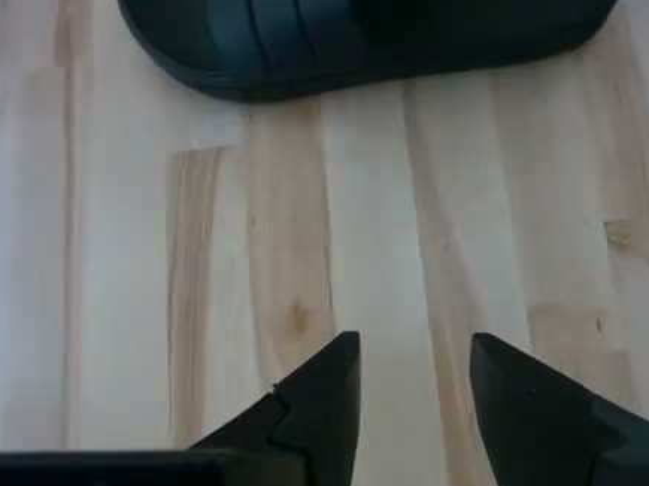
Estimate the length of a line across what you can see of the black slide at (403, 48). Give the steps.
Actual size ≈ 21.7 cm
Opposite edges: (145, 48), (572, 48)
Apparent size = 572 - 145 = 427 px
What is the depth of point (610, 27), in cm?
24.9
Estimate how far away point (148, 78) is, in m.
0.27
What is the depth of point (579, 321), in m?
0.22
